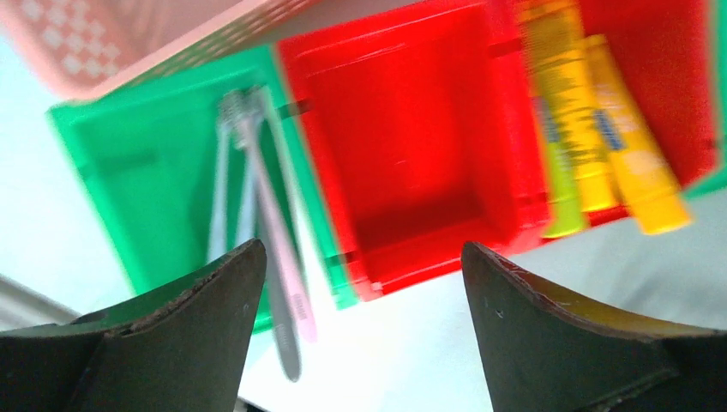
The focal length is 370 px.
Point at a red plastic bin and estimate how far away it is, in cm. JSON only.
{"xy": [407, 79], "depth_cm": 27.1}
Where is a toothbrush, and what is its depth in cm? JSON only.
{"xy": [241, 107], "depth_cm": 25.2}
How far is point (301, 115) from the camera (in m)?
0.197
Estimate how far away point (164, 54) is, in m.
0.179
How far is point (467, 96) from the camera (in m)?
0.247
